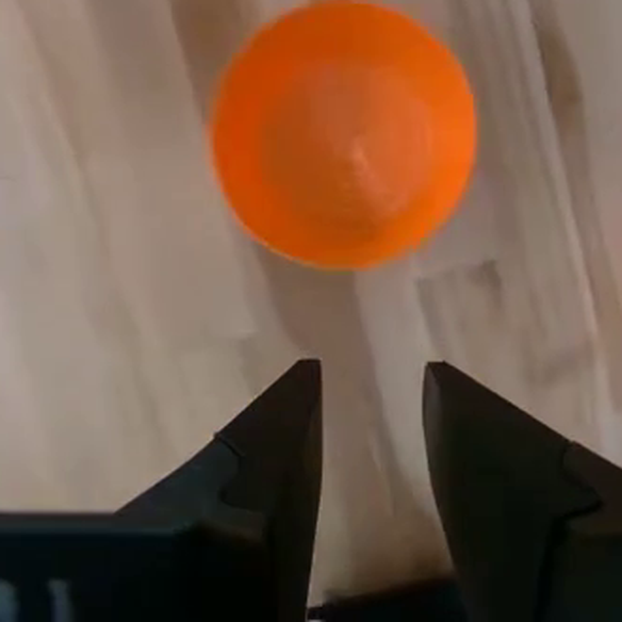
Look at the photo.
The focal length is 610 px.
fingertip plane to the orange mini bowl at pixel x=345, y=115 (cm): 22.7
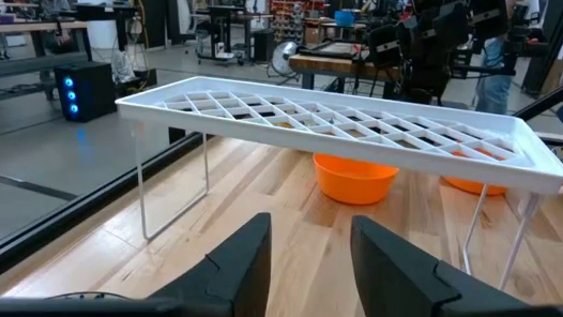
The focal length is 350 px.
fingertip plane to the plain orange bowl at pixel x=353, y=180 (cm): 31.5
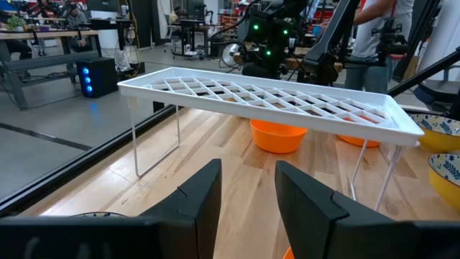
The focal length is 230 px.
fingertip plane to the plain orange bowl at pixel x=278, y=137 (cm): 31.5
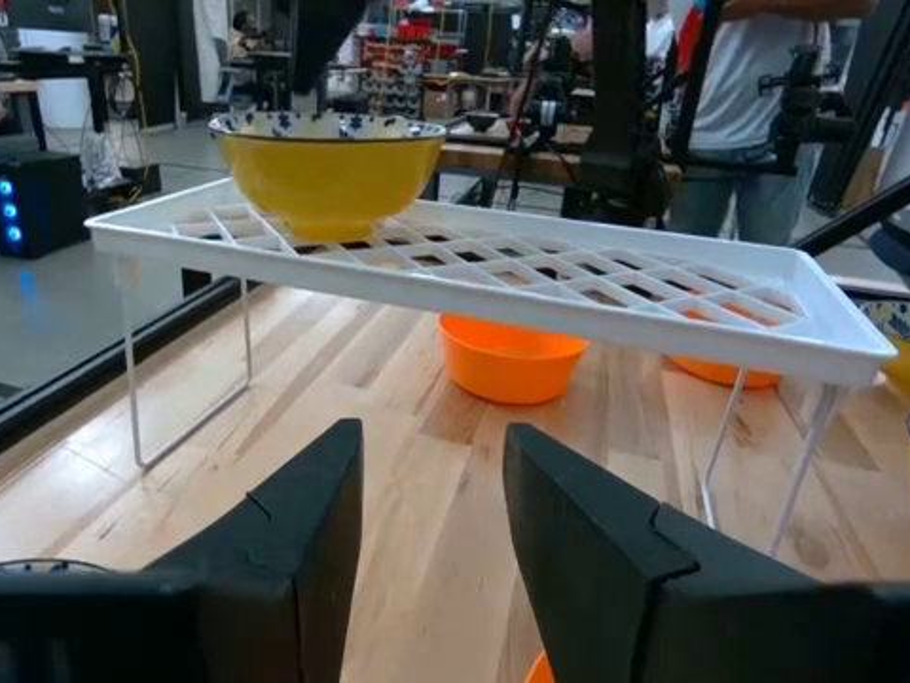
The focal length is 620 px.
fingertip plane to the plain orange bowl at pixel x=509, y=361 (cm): 31.4
